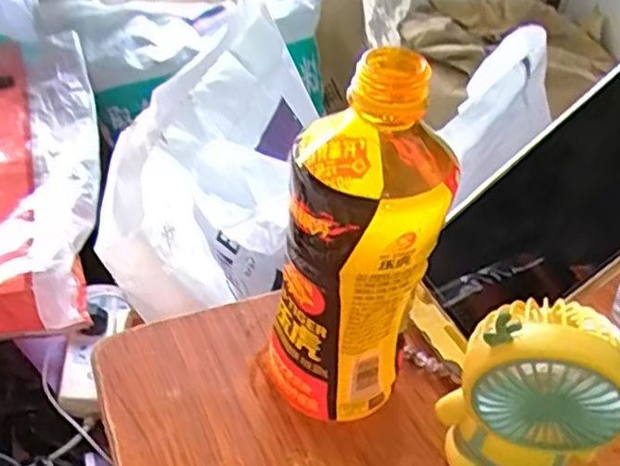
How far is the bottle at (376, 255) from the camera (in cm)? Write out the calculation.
Edges: (412, 50), (297, 408)
True size ≈ 18.2 cm
Apparent size = sqrt((412 - 297)^2 + (408 - 50)^2) = 376 px
Focal length ≈ 670 px
Depth = focal length * true size / apparent size = 670 * 18.2 / 376 = 32.4 cm
